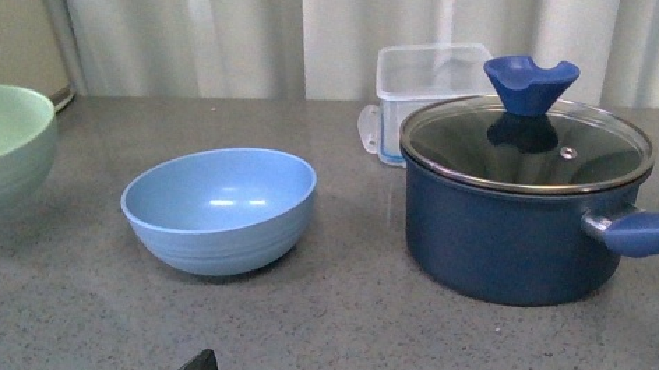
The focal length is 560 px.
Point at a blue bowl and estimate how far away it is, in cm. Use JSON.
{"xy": [219, 212], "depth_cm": 44.9}
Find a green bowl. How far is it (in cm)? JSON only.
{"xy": [0, 129], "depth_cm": 44.4}
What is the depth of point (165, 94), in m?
0.79
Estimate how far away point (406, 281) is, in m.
0.39
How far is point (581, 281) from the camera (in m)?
0.36
